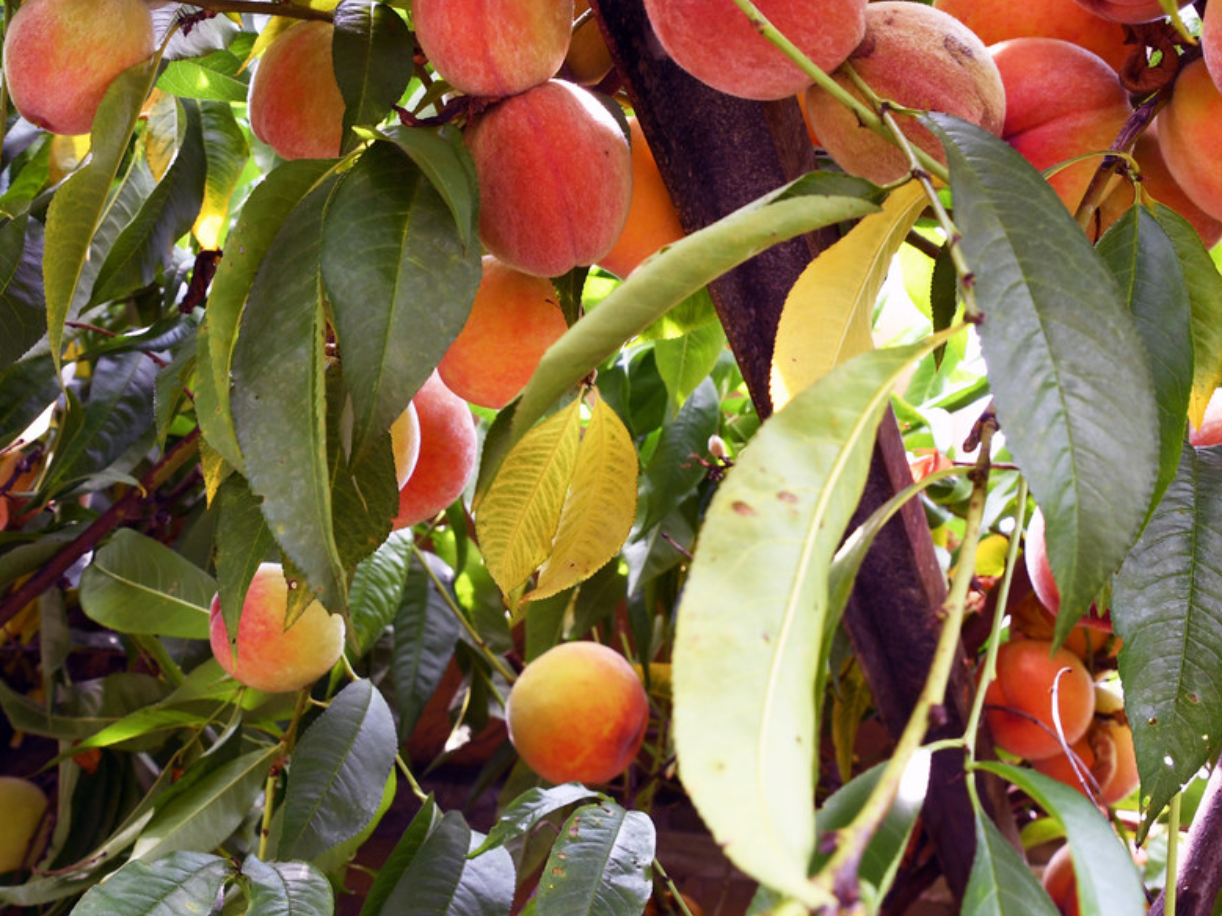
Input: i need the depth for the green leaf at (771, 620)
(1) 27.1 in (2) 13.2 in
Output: (2) 13.2 in
